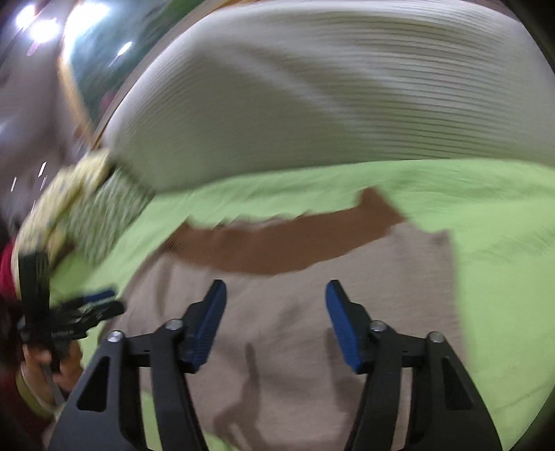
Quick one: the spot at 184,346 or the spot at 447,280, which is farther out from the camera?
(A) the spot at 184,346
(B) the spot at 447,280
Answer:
B
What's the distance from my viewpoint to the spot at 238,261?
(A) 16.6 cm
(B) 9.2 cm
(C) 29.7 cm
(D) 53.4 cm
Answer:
C
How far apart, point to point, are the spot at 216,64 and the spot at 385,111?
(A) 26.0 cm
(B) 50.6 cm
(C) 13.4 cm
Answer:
A
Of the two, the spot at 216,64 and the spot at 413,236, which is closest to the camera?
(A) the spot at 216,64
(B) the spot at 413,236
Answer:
B
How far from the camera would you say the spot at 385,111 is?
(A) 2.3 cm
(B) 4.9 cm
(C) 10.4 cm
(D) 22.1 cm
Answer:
D
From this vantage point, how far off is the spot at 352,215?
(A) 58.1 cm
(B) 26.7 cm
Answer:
B
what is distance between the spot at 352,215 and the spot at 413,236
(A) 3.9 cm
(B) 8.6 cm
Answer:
B
